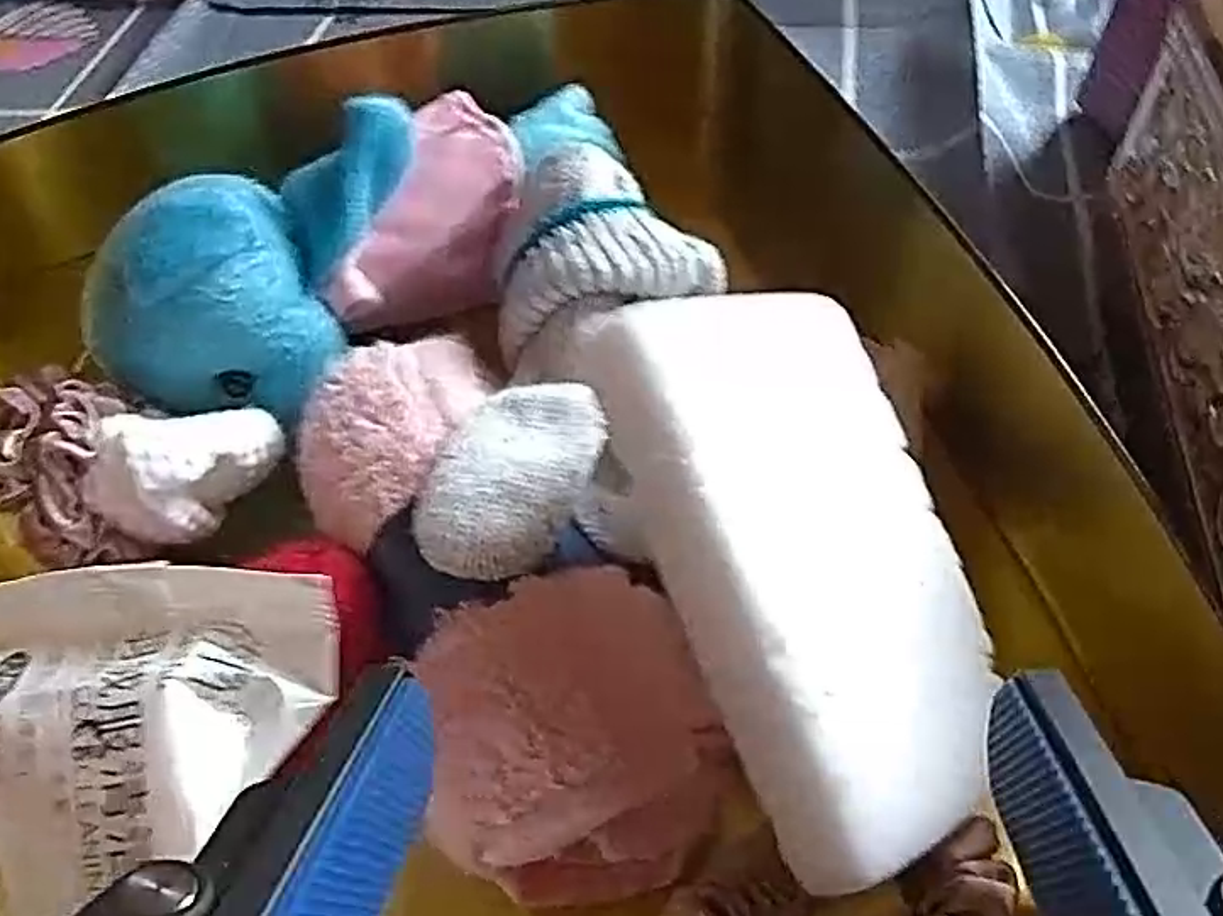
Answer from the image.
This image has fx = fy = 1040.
### If the photo is trimmed a little at a time from the top, which of the white tissue packet located at <116, 705> or the white sponge block located at <802, 552> gets cut off first?
the white sponge block

### Which side of the white tissue packet located at <116, 705>, right or left from the camera's view, is farther from the white sponge block located at <802, 552> for a hand to reach in?
left

### Compared with the white sponge block located at <802, 552>, which side edge of the frame is the blue plush toy farther from, right or left?
right

### If the camera turned toward the white tissue packet located at <116, 705> and badly overshot, from which edge of the view would the white tissue packet located at <116, 705> leave, right or left?
right

### If the robot grabbed at the view's centre and missed the blue plush toy, which way should the next attempt move, right or left?
left

